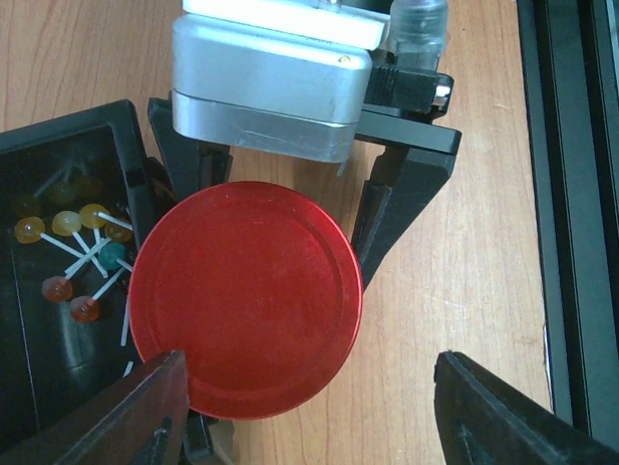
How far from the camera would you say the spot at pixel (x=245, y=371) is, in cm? Roughly 10.3 centimeters.
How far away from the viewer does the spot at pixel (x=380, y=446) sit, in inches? Roughly 8.2 inches.
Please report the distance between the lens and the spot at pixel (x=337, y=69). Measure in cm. Roughly 8.4 centimeters.
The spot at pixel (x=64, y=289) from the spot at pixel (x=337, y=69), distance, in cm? Roughly 20.0 centimeters.
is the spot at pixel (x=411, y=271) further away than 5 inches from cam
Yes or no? Yes.
